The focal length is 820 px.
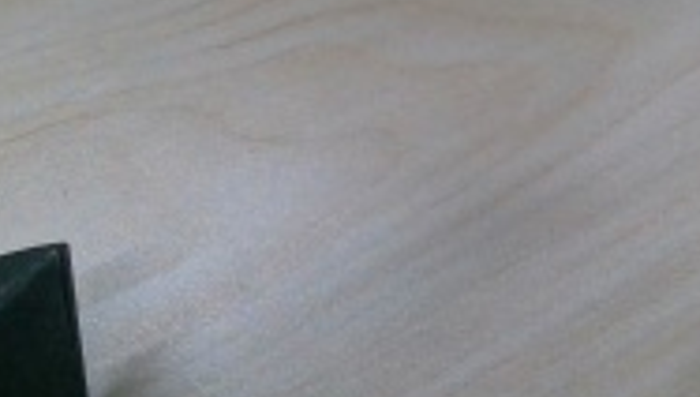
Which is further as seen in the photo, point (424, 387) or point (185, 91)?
point (185, 91)

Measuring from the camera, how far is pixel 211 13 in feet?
0.43

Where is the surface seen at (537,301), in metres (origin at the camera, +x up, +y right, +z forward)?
(-0.014, 0.025, 0.105)

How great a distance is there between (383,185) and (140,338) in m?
0.04

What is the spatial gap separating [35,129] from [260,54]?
35 mm

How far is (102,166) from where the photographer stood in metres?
0.12

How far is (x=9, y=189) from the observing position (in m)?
0.12

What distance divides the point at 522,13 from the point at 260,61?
42mm

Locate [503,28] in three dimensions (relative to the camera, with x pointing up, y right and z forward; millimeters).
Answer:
(26, 24, 127)

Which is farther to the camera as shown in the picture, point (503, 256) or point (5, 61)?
point (5, 61)

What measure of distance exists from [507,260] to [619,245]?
0.61 inches

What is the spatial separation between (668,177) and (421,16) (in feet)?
0.15

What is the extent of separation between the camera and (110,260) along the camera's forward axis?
11.1cm

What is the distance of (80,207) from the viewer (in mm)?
116

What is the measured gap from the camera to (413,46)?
12.6 centimetres

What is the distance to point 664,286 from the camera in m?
0.10

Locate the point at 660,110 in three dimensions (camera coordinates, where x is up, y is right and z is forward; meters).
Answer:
(0.013, 0.046, 0.118)

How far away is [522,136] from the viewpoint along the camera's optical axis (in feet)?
0.39

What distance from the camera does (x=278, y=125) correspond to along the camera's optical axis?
0.12 m

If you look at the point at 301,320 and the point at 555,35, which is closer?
the point at 301,320
